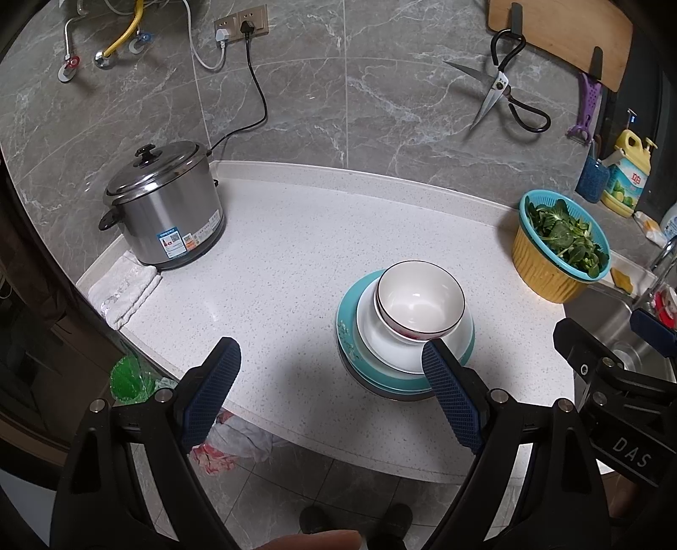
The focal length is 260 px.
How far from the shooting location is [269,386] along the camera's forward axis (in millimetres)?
362

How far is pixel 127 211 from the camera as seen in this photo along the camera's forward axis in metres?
0.380

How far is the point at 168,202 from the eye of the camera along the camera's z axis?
0.417m

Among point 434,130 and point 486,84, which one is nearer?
point 486,84

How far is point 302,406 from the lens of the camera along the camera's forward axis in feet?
1.122

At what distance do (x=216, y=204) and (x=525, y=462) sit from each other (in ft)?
2.560

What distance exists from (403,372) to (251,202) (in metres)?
0.598

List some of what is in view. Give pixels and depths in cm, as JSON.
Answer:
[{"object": "folded white cloth", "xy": [122, 290], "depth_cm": 47.0}, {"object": "black-knobbed lid", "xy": [163, 167], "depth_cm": 39.3}]

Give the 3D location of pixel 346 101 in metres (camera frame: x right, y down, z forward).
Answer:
(0.031, -0.428, 0.529)

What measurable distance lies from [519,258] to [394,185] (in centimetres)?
36.2

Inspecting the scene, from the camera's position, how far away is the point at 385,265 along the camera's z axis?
1.697 feet

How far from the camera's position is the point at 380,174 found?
65.0 cm

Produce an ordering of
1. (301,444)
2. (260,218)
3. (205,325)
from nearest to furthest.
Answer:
(301,444) → (205,325) → (260,218)

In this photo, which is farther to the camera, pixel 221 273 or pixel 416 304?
pixel 221 273

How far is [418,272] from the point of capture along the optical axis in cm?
36.2

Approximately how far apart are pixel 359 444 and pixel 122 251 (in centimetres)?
73.5

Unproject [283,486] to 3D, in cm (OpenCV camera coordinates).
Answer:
(-21.7, 89.0, 87.4)

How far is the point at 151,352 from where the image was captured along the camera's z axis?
39.0cm
